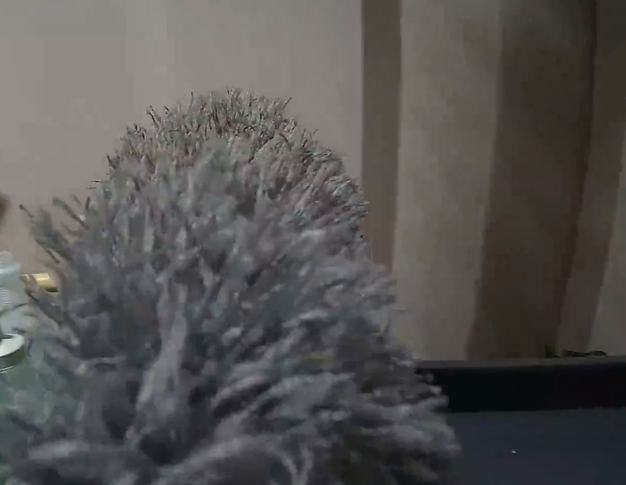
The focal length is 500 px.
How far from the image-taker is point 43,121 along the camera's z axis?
1477 millimetres

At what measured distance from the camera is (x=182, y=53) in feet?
4.35

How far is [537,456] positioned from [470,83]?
142.7cm

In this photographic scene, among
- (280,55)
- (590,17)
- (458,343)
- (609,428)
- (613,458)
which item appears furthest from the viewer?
(458,343)

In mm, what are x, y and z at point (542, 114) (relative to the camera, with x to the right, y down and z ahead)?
(735, -405, 1721)

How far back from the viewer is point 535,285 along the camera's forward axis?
1.90 meters

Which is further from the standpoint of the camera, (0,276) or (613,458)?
(0,276)

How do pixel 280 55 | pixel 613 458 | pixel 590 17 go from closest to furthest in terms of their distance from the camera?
pixel 613 458 < pixel 280 55 < pixel 590 17

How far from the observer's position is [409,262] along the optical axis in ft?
5.96

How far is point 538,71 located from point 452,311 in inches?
32.74

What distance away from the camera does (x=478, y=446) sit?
445 millimetres

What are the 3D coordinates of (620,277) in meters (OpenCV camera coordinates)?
(0.958, 0.099, 1.648)

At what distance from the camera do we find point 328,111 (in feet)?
4.70

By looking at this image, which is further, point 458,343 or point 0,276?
point 458,343

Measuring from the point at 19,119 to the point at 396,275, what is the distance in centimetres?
137.5

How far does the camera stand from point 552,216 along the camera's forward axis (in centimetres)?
183.1

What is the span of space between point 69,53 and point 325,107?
795 millimetres

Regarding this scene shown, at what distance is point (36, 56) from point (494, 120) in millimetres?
1447

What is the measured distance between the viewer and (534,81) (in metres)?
1.69

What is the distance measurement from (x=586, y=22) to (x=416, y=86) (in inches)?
23.15

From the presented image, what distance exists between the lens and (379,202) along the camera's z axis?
5.709ft

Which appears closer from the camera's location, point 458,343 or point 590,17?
point 590,17

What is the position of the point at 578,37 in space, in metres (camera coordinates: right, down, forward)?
(0.845, -0.639, 1.659)
